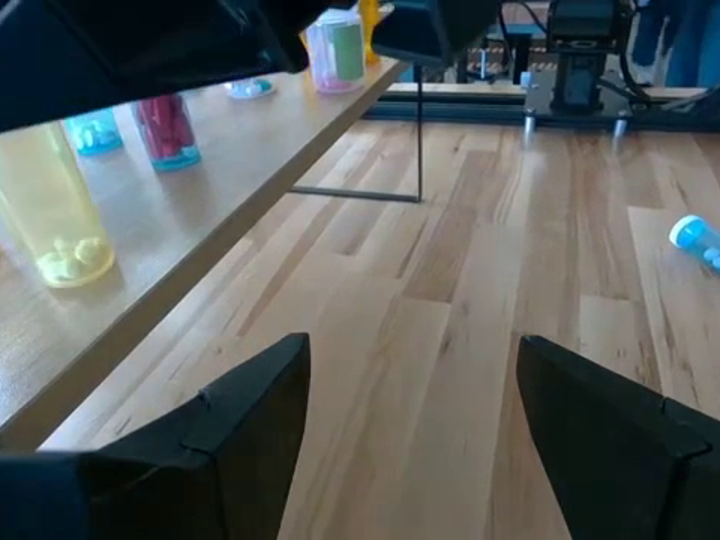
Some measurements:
Verify: the spot at pixel (87, 213) has smaller depth from the camera than the spot at pixel (386, 464). (yes/no) Yes
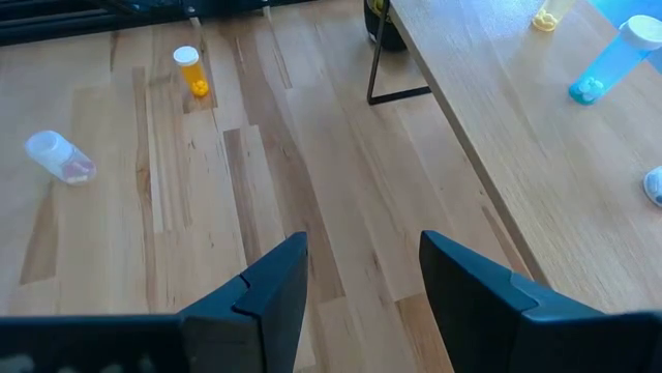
Verify: the spot at pixel (26, 182) has smaller depth from the camera than the spot at pixel (158, 52). (yes/no) Yes
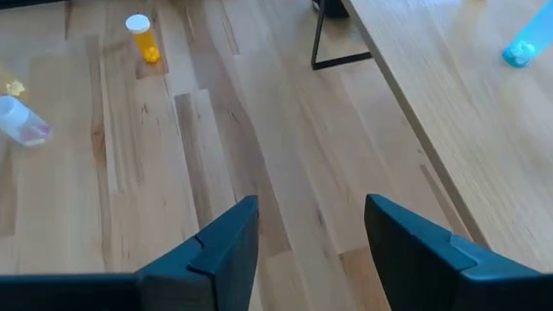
Verify: the spot at pixel (64, 177) has smaller depth from the camera than the spot at pixel (528, 115). (yes/no) No
